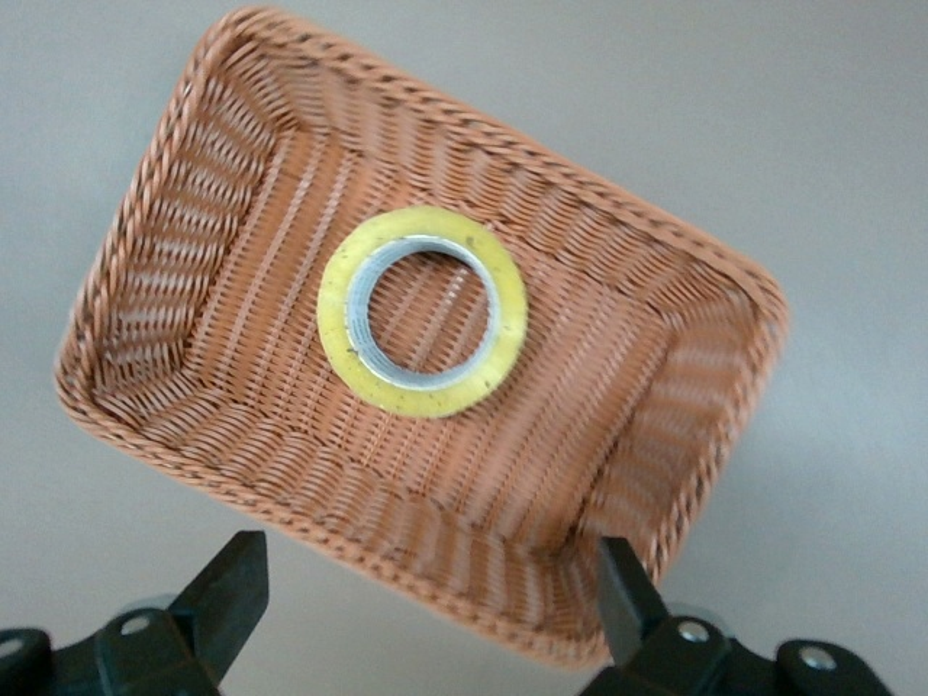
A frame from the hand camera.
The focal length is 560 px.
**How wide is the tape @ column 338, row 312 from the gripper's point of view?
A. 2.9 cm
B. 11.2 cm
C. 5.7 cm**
B

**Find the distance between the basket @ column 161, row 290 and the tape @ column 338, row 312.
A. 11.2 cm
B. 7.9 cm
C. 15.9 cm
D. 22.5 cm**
A

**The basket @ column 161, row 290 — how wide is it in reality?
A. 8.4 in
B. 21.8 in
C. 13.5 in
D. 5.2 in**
C

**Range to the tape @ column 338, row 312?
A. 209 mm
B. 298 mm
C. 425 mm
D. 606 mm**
B

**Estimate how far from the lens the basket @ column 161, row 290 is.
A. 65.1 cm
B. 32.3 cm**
B

